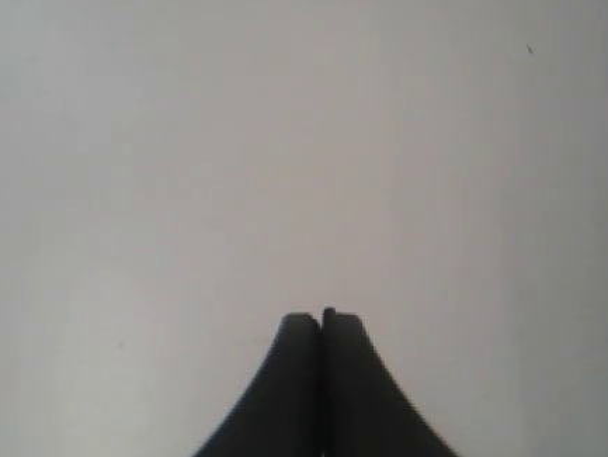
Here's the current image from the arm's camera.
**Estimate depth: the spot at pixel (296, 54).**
17 inches

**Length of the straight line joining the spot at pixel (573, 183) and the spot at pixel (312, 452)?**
14 inches

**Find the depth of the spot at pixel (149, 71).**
17 inches

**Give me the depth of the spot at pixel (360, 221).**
15 inches

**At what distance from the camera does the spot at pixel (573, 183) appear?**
15 inches

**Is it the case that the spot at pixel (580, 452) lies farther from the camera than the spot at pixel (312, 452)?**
yep

